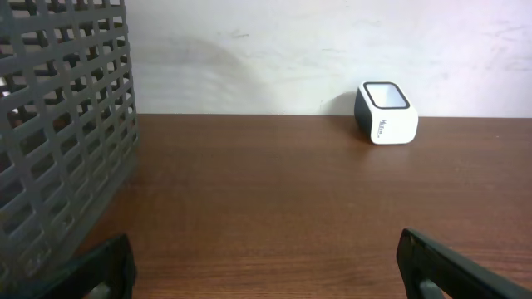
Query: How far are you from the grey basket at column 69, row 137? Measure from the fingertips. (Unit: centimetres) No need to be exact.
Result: About 24 cm
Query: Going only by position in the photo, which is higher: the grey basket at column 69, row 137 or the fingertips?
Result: The grey basket at column 69, row 137
